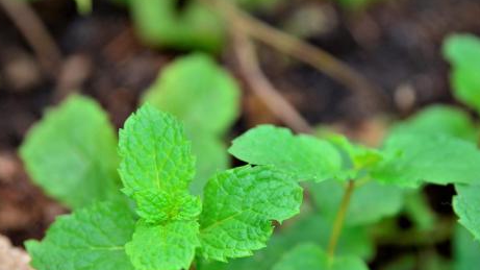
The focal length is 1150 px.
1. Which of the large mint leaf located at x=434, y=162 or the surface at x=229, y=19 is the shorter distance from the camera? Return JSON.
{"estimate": "large mint leaf located at x=434, y=162"}
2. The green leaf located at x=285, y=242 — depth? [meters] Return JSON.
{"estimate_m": 0.418}
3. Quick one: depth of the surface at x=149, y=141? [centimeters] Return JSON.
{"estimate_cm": 34.8}
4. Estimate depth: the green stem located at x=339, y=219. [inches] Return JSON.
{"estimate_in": 15.5}
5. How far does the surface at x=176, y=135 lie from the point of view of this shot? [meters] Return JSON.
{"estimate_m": 0.349}
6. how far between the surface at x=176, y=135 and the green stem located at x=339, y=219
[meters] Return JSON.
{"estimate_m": 0.074}
